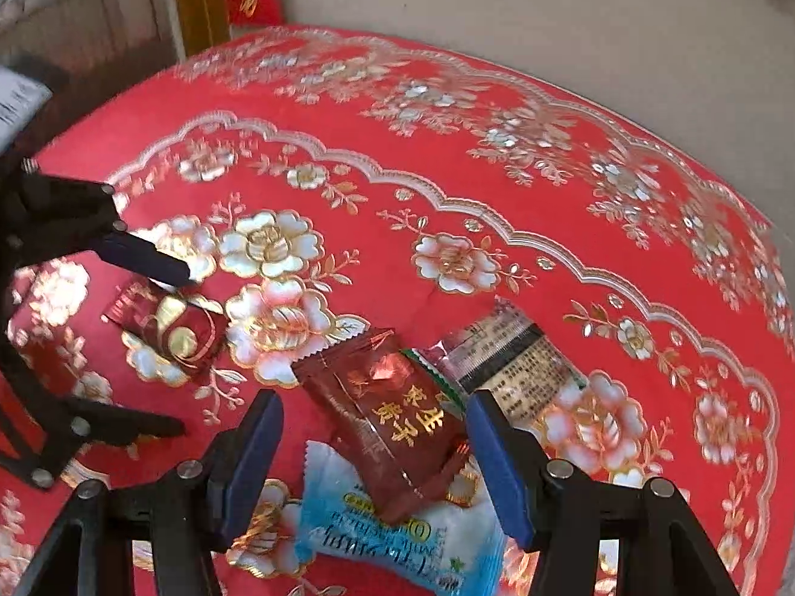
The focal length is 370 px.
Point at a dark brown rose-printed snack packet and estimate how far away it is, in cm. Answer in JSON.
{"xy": [406, 447], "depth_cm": 12.4}
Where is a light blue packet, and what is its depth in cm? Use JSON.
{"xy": [446, 548], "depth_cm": 10.4}
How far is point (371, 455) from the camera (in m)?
0.125
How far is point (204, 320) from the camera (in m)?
0.168
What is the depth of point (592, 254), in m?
0.213
